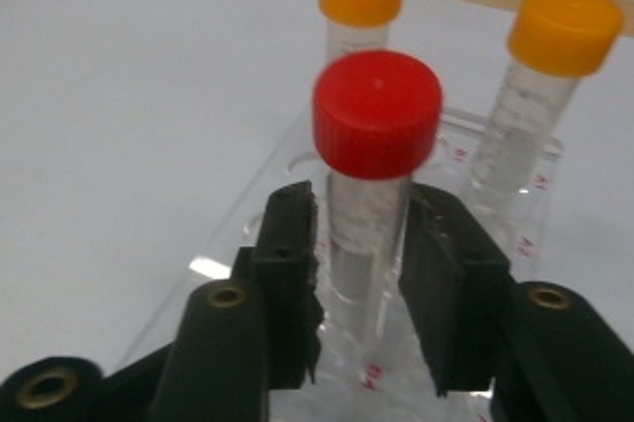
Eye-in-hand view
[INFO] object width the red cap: 16 mm
